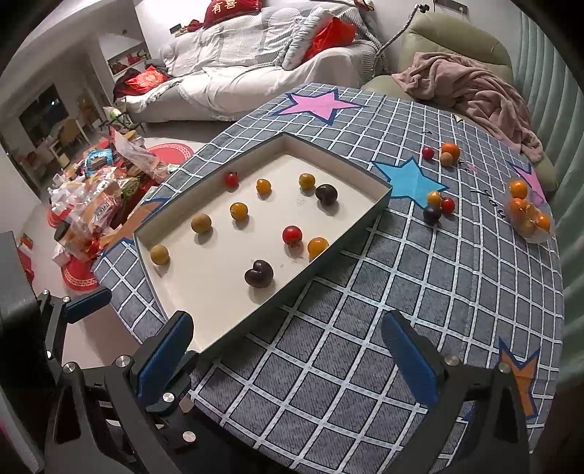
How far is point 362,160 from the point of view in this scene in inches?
12.96

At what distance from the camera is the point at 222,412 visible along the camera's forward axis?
6.56 inches

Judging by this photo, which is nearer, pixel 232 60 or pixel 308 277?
pixel 308 277

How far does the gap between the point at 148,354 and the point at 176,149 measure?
0.996 metres

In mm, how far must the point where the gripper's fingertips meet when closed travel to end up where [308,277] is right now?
101

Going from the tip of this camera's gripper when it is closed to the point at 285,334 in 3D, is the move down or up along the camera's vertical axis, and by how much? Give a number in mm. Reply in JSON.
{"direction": "down", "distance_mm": 46}

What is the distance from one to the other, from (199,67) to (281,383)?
2.455 metres

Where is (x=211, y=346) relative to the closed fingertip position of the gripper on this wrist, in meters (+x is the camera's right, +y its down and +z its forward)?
(-0.066, 0.049, 0.047)

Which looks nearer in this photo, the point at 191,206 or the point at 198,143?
the point at 191,206

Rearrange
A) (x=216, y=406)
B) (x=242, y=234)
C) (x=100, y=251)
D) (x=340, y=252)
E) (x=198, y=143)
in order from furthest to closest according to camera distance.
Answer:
(x=198, y=143) → (x=100, y=251) → (x=242, y=234) → (x=340, y=252) → (x=216, y=406)

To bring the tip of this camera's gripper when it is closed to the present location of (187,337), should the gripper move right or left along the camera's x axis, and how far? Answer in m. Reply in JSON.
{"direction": "left", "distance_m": 0.048}

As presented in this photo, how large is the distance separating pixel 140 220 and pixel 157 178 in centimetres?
43.6

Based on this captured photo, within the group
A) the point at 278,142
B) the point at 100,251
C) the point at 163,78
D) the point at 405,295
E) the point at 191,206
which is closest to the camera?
the point at 405,295

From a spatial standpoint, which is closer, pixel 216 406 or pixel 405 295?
pixel 216 406

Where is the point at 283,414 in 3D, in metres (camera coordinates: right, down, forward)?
(-0.002, 0.150, 0.165)

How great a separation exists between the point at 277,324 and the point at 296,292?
38 mm

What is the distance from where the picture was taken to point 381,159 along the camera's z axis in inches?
12.89

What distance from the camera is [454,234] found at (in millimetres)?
237

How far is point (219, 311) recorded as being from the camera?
226 millimetres

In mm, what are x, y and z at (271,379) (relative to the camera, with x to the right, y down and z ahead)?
(-14, 122, 184)

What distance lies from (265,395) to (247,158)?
32.2cm

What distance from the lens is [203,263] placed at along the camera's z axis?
261 mm

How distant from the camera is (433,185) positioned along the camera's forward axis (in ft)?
0.942

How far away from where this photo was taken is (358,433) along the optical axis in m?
0.144

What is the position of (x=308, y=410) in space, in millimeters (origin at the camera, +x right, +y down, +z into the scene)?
(20, 145, 165)

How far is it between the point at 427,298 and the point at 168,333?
9.29 inches

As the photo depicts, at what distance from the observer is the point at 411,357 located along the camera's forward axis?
2.87 inches
